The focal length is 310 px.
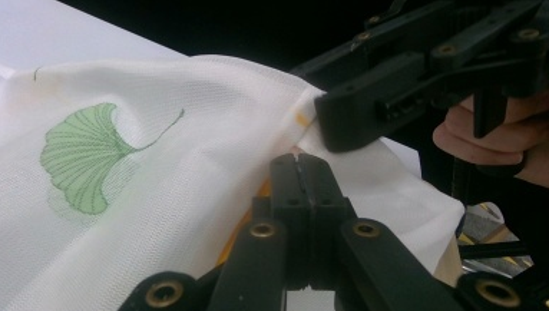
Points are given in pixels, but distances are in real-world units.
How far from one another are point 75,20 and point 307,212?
1.131ft

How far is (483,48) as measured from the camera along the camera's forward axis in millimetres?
122

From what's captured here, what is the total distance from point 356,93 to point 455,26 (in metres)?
0.084

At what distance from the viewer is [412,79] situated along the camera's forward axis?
115mm

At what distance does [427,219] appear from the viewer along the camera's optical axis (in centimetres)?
12.7

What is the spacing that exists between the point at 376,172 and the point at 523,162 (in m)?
0.122

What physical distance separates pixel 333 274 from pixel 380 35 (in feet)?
0.395

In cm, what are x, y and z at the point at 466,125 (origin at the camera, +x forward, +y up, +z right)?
(17.5, 1.7, 10.7)

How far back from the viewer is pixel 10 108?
7.46 inches

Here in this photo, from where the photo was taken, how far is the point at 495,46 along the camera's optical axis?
12.6 cm

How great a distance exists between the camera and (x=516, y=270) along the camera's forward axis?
118.3cm

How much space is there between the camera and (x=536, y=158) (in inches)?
7.07

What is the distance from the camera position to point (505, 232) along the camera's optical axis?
4.091 feet

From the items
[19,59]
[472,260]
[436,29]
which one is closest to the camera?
[436,29]

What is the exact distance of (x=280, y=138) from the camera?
0.099m

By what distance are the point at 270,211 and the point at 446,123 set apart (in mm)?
150

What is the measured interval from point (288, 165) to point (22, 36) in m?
0.294

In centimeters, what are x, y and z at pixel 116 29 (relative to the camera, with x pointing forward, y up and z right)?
(32.1, 13.2, -16.5)

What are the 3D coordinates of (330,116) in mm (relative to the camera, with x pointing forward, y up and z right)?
(108, 13, 19)

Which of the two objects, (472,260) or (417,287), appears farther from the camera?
(472,260)

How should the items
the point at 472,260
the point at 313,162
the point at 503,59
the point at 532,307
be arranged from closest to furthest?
the point at 532,307 < the point at 313,162 < the point at 503,59 < the point at 472,260

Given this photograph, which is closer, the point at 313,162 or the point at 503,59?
the point at 313,162

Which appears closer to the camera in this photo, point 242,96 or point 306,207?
point 306,207
